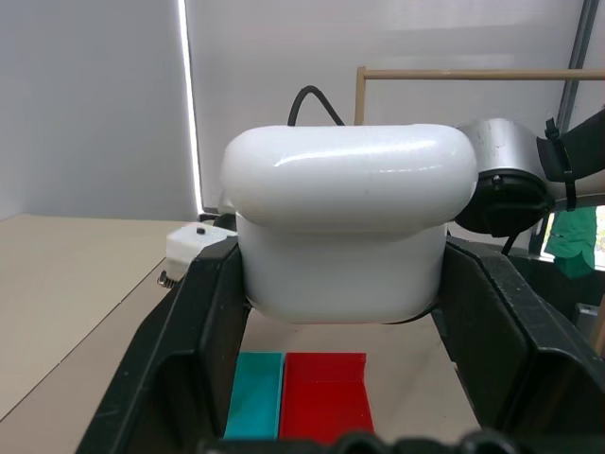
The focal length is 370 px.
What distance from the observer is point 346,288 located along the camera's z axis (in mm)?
88

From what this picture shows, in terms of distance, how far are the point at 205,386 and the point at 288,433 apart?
0.248 meters

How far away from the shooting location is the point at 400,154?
71 mm

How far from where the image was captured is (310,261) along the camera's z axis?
0.085 meters

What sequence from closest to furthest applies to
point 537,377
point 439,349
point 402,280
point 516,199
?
point 537,377
point 402,280
point 516,199
point 439,349

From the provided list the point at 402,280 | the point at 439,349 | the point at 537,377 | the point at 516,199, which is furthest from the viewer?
the point at 439,349

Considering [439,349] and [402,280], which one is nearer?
[402,280]

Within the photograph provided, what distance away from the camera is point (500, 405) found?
65mm

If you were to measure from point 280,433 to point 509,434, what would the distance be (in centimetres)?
24.5

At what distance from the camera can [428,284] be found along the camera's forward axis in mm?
88

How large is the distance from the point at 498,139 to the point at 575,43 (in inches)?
43.20

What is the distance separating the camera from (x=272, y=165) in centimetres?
7.1

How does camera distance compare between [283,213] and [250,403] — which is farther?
[250,403]

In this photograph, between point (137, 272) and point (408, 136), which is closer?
point (408, 136)

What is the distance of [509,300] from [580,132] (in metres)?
0.249

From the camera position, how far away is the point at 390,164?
71mm

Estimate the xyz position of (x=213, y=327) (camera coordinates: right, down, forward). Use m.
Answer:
(-0.016, 0.017, 0.065)

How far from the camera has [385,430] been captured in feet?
0.909

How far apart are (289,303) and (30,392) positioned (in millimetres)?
355

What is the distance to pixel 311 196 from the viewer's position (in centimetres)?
7.1

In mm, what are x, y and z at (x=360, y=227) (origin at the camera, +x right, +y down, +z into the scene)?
(12, 0, 76)

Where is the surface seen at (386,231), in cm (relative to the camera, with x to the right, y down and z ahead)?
(1.8, 0.1, 7.9)

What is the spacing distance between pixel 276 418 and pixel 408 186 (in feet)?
0.873
